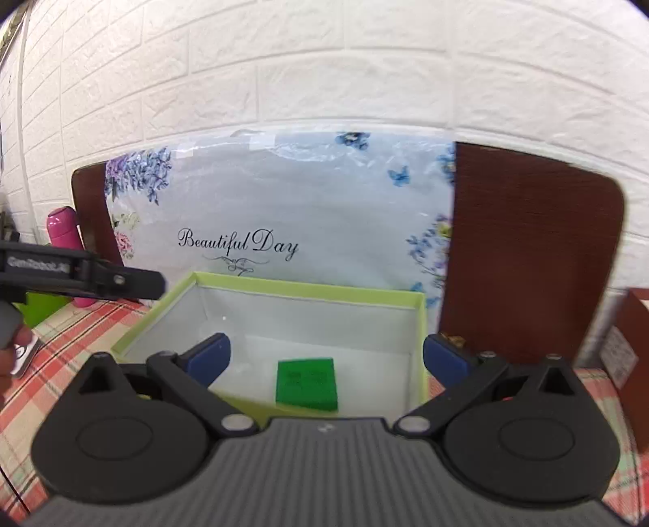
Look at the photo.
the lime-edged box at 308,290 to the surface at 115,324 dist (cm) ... 34.2
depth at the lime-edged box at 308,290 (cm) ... 32.3
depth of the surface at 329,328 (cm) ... 33.6
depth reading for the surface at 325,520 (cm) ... 3.2
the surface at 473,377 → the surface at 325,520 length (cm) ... 5.9
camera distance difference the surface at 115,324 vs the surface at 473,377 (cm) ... 32.6
